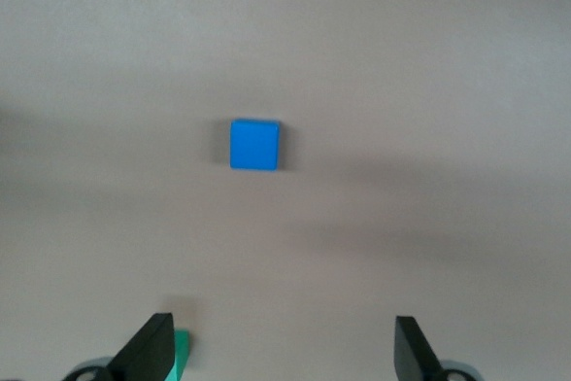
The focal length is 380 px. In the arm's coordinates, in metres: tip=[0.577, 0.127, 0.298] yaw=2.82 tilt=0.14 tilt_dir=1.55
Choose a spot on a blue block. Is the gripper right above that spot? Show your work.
Blue block: pixel (253, 137)
Going straight down, the gripper lands at: (290, 175)
Gap right in the picture ≈ -0.037 m
Gap up in the picture ≈ 0.052 m
Picture right, in the arm's axes = (cos(yaw), sin(yaw)) = (cos(2.82), sin(2.82)) = (-0.949, 0.316)
Picture up, in the arm's axes = (-sin(yaw), cos(yaw)) = (-0.316, -0.949)
Move = gap right × picture right + gap up × picture up = -0.037 × (-0.949, 0.316) + 0.052 × (-0.316, -0.949) = (0.019, -0.061) m
Goal = tip + move = (0.577, 0.127) + (0.019, -0.061) = (0.596, 0.066) m
Length of the move = √(0.019² + (-0.061)²) = 0.064 m
Lined up (within 0.02 m)? 0.064 ≥ 0.02, so no
